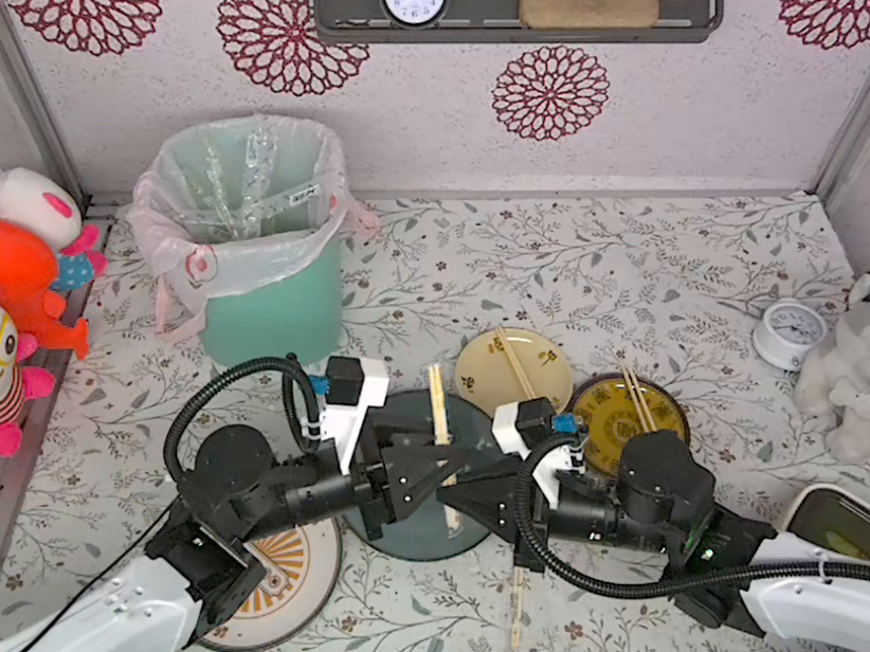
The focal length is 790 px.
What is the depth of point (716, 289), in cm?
113.2
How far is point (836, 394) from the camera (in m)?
0.930
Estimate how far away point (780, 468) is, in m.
0.953
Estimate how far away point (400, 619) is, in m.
0.843
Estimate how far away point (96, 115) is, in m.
1.162
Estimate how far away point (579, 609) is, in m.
0.849
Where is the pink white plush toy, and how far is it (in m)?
(20, 198), 0.954 m
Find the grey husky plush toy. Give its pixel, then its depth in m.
(866, 384), 0.863 m
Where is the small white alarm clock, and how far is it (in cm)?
(790, 328), 103.6 cm
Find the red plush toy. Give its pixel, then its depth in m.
(15, 260), 0.910 m
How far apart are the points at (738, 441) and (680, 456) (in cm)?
42.0
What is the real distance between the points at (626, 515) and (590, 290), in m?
0.513
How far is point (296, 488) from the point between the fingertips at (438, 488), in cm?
13.5
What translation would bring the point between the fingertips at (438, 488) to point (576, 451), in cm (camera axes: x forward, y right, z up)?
-6.3, 11.1, 4.8
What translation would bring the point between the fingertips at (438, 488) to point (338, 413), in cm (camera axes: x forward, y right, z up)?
-7.8, -8.3, 8.1
